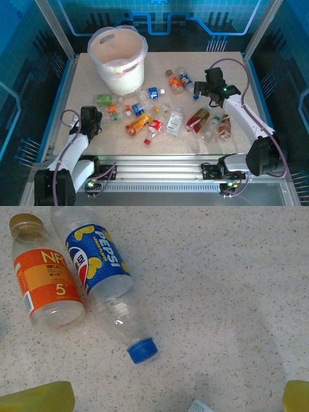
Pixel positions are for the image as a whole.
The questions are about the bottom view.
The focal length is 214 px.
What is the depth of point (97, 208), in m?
0.332
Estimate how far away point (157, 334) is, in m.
0.277
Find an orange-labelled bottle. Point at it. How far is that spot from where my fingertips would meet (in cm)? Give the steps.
Where the fingertips would meet: pixel (177, 391), depth ~ 9.3 cm
Orange-labelled bottle: pixel (46, 280), depth ~ 23.4 cm
Forward = object depth - fingertip depth = 23.4 - 9.3 = 14.1 cm
Right of the fingertips ~ -14.4 cm
Down from the fingertips ~ -7.0 cm
Total distance = sqrt(forward**2 + right**2 + down**2) = sqrt(14.1**2 + (-14.4)**2 + (-7.0)**2) = 21.3 cm
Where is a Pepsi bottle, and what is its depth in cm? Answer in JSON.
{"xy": [100, 261], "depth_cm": 23.8}
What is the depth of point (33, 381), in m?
0.260
